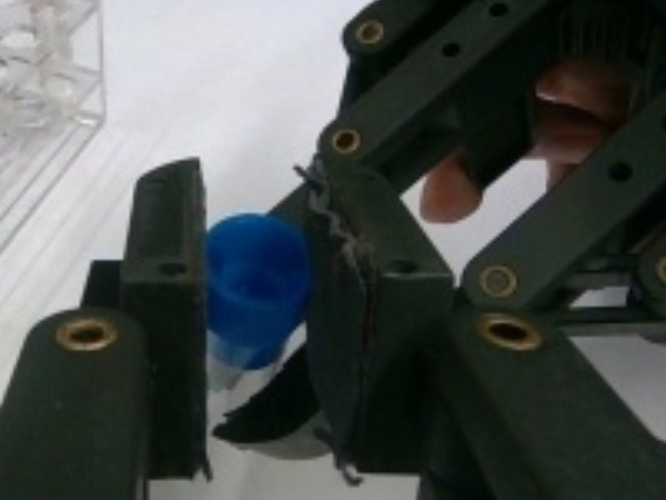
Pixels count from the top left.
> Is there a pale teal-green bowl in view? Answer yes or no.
No.
> How much is the distance from pixel x=88, y=465 to pixel x=551, y=261 (meters)? Number only.
0.077
> At which pixel can you see a blue screw cap, and how far away, in meters?
x=254, y=281, 0.099 m
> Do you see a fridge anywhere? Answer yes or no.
No.
